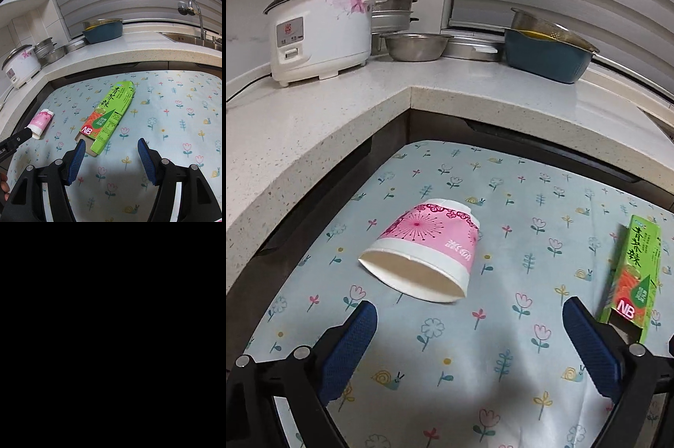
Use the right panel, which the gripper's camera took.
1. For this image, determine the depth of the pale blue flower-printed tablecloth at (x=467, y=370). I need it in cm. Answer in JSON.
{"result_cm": 15}
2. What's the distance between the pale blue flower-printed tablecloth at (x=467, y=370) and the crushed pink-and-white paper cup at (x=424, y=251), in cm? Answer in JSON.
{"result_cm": 9}
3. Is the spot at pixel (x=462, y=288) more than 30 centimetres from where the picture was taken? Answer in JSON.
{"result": false}
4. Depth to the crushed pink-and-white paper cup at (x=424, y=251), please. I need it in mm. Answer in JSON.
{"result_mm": 166}
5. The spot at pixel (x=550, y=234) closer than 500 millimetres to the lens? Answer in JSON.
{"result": true}
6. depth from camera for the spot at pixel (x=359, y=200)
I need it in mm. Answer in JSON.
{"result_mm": 259}
